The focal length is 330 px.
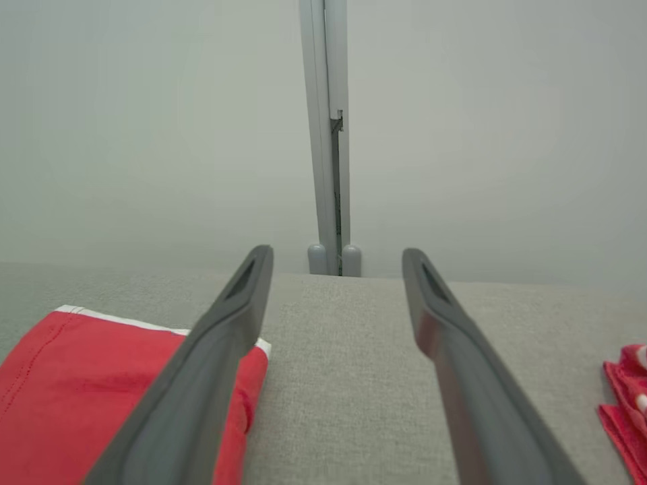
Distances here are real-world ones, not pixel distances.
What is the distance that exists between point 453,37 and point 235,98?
34.8 cm

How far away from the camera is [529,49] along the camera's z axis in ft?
1.42

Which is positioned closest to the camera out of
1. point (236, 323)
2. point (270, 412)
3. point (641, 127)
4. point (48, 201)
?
point (236, 323)

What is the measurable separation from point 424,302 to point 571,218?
2.007ft

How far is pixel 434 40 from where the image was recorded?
45.2 cm

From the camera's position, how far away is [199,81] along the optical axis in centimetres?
55.1

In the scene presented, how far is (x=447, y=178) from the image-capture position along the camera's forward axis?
54.9 centimetres

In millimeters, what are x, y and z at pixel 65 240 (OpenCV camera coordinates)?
(-617, -6, 807)

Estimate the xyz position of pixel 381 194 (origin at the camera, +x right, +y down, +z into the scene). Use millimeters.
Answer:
(104, -87, 589)

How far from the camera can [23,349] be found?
0.677ft

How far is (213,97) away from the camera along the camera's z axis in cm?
55.9

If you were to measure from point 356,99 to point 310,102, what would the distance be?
0.07 metres

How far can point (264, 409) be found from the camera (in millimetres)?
232

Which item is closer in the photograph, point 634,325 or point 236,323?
point 236,323

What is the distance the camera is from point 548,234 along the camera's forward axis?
56.3 cm

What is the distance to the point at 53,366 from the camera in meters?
0.20

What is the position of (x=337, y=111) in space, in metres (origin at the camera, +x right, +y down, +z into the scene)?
(0.023, -0.213, 0.533)

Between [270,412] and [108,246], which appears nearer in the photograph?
[270,412]

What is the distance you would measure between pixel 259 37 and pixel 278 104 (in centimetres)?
9.9

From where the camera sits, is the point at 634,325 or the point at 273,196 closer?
the point at 634,325

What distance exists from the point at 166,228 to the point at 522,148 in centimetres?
69.9

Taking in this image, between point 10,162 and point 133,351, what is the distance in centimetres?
79.3

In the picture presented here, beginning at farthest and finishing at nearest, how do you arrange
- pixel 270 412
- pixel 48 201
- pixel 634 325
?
pixel 48 201, pixel 634 325, pixel 270 412
